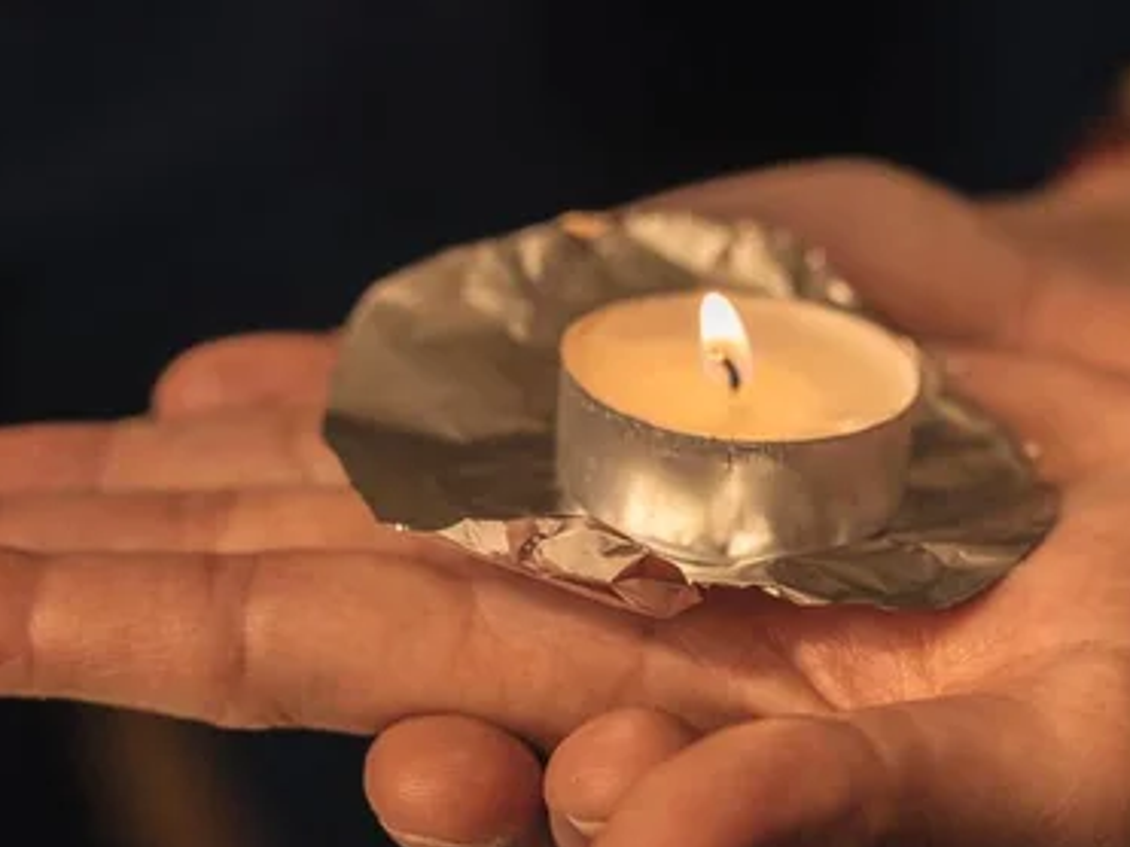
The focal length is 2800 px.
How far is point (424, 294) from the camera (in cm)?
32.2
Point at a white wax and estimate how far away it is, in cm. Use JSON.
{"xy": [778, 385], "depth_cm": 30.1}
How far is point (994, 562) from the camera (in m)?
0.273
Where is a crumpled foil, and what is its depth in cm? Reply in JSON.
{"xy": [501, 415], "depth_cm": 30.6}
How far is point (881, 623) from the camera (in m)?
0.272
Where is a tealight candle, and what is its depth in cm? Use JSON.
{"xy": [735, 425], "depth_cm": 29.6}
